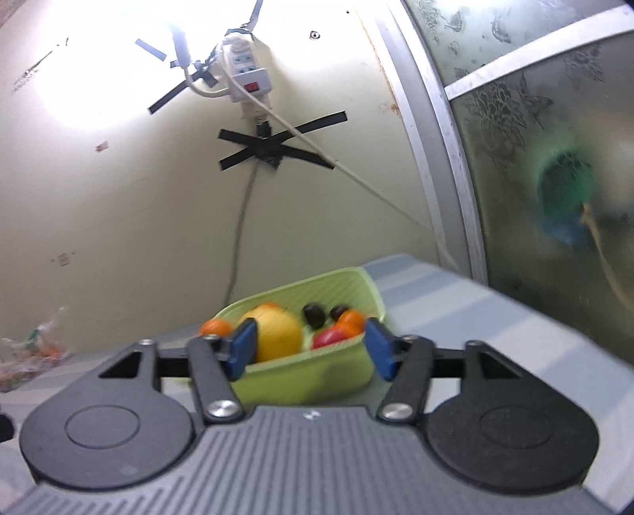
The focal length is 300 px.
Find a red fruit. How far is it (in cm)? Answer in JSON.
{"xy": [333, 335], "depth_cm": 20.1}
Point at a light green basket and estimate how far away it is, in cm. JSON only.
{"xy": [322, 374], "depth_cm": 18.6}
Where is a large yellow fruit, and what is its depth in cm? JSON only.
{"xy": [280, 333], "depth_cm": 24.3}
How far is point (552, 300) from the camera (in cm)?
31.9
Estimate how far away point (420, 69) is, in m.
0.416
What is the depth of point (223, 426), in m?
0.050
